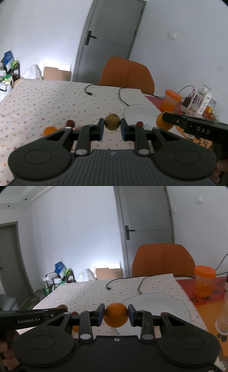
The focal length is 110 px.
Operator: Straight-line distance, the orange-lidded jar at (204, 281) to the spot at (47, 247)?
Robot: 2.48 metres
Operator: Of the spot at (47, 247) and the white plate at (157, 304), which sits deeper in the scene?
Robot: the spot at (47, 247)
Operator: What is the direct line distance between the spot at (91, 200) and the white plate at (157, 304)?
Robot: 1.90 metres
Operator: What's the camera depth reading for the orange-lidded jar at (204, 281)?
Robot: 0.30 metres
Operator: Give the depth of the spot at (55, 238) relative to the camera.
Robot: 1.74 metres
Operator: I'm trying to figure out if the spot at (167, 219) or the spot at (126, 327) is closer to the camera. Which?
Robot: the spot at (126, 327)
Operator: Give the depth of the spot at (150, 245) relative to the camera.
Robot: 0.73 metres
